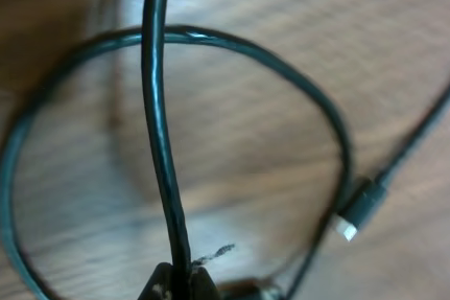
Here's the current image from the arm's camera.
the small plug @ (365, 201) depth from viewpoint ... 16.6cm
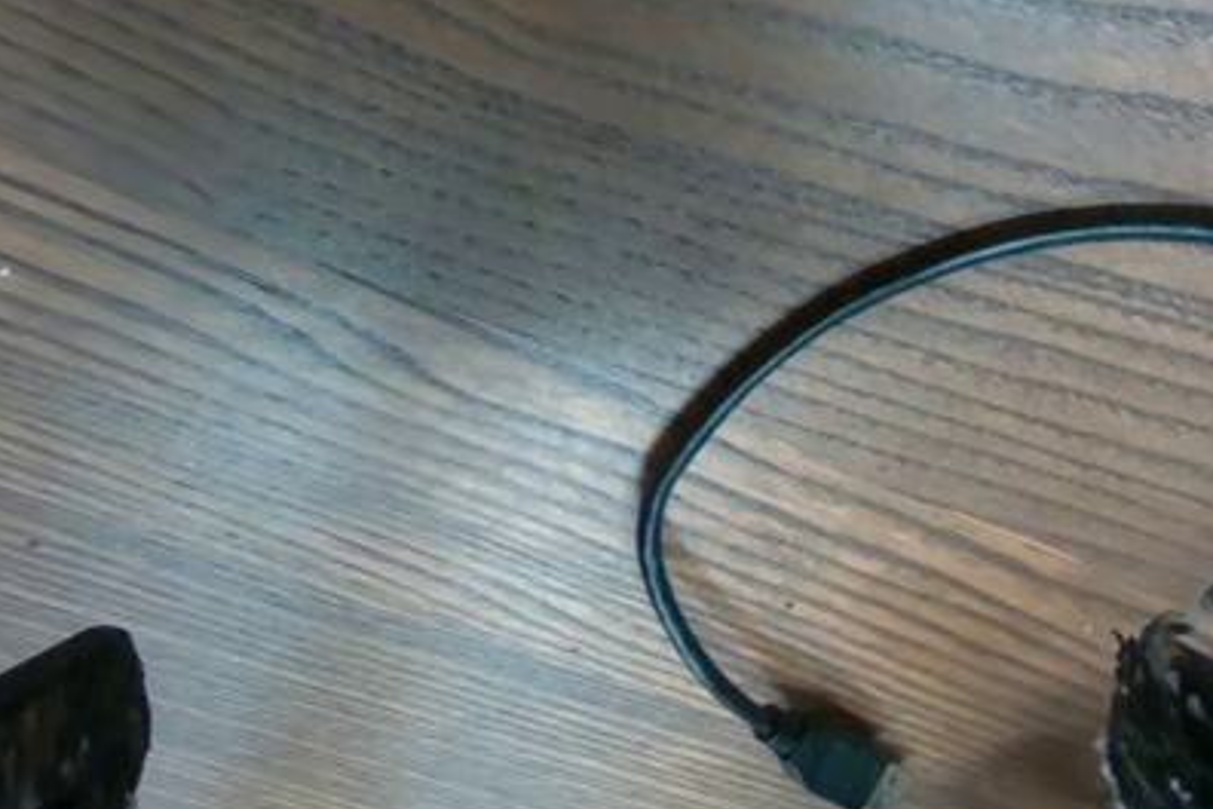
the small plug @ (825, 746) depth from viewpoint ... 21.9cm
